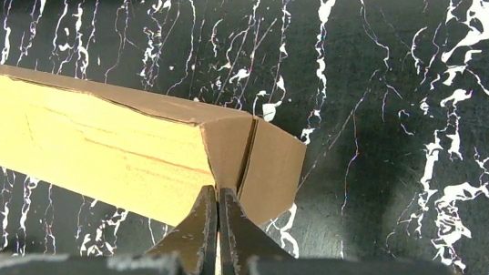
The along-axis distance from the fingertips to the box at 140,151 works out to 0.028 m.
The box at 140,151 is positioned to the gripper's left.
